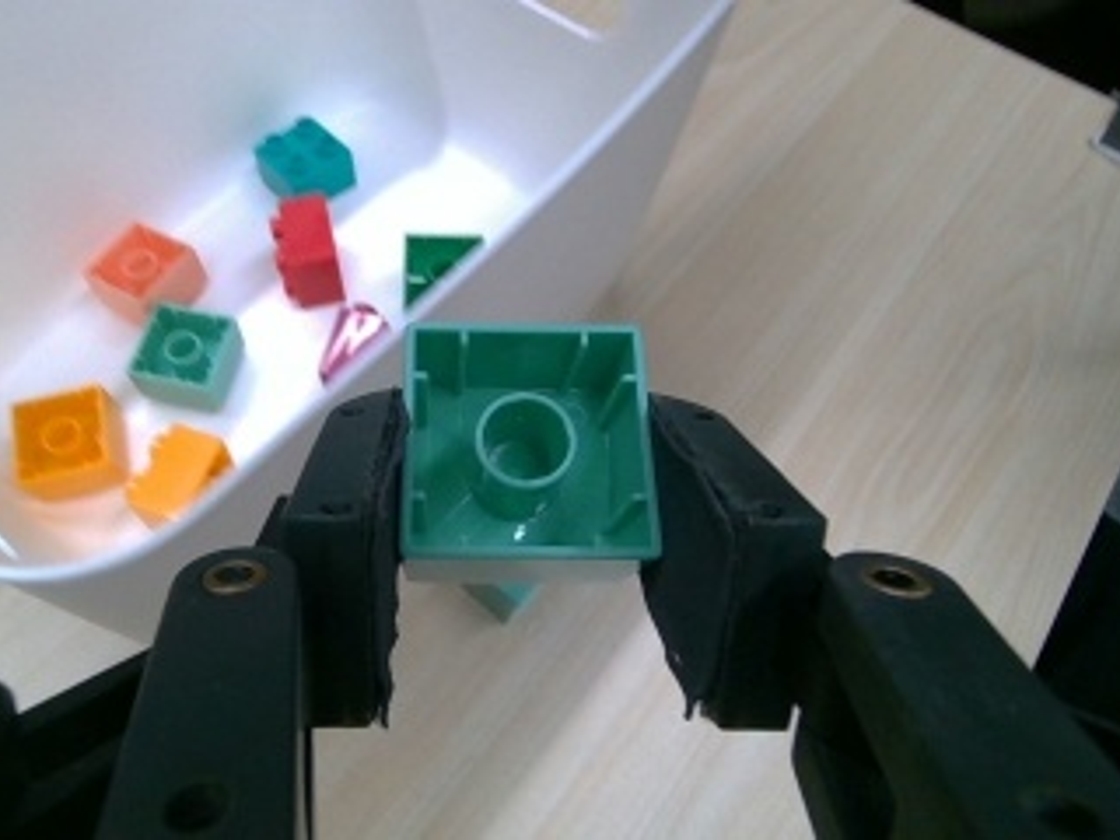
[request] what depth is the teal block at (187,358) at
Measure in cm.
[reply] 27.8
[request] Teleop here, how wide is the teal block at (187,358) so I can set the jaws? Measure in cm.
[reply] 3.6
